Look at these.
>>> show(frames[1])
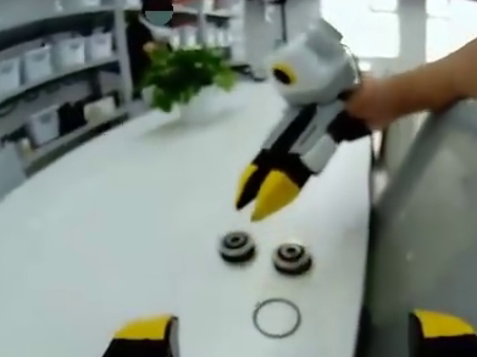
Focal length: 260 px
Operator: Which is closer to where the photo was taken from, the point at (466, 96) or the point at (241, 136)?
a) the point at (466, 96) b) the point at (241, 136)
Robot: a)
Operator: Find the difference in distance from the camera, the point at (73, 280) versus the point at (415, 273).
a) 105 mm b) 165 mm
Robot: a)
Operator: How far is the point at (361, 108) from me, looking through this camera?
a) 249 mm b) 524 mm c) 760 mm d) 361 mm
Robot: a)
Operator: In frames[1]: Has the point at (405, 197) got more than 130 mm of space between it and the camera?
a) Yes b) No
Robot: a)
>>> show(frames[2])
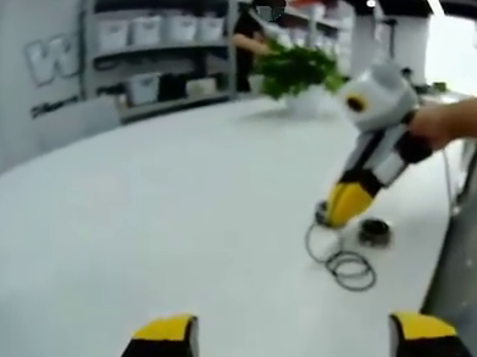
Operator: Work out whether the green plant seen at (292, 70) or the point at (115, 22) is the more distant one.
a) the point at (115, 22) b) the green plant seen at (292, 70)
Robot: a)
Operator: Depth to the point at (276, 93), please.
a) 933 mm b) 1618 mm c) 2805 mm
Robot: a)
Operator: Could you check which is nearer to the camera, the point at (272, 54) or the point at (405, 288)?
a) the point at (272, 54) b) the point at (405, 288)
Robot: b)
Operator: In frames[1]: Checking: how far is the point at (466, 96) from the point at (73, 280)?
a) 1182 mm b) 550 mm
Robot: b)
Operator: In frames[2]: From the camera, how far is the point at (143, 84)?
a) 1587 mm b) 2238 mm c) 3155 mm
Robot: b)
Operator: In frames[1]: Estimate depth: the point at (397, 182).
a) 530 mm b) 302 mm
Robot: b)
